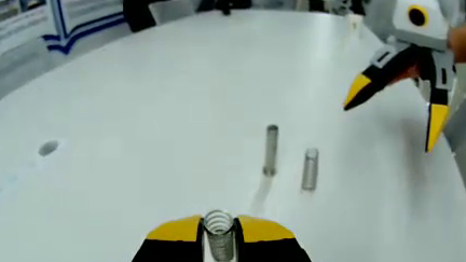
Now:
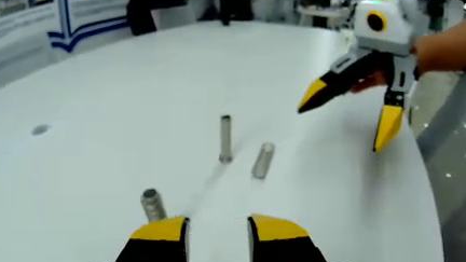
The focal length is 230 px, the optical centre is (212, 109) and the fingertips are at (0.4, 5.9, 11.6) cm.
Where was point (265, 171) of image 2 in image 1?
[314, 181]
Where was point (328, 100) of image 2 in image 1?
[370, 96]
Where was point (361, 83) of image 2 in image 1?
[397, 78]
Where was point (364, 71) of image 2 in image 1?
[403, 65]
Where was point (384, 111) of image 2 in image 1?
[432, 110]
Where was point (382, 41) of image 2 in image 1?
[422, 36]
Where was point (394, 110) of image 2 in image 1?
[441, 109]
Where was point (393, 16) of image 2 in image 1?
[433, 11]
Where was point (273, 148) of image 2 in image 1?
[317, 153]
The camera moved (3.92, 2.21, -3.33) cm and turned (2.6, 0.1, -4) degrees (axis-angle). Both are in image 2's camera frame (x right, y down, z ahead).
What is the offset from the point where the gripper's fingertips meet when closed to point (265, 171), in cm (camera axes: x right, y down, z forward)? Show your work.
Match in image 1: (314, 181)
Lens distortion: too large to triangulate
Depth by eye ~ 24.1 cm
Right of the camera ~ 5.7 cm
Down from the camera ~ 6.8 cm
From the fingertips = (right, down, depth) - fingertips = (5.7, 6.8, 24.1) - (0.4, 5.9, 11.6) = (5.3, 0.9, 12.5) cm
Is that point where the fingertips would close? no
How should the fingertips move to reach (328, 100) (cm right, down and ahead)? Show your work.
Match in image 1: (370, 96)
Lens distortion: too large to triangulate
Depth by eye ~ 25.6 cm
Right of the camera ~ 14.1 cm
Down from the camera ~ -1.1 cm
From the fingertips = (right, down, depth) - fingertips = (14.1, -1.1, 25.6) - (0.4, 5.9, 11.6) = (13.7, -7.0, 14.0) cm
Is that point where the fingertips would close? no
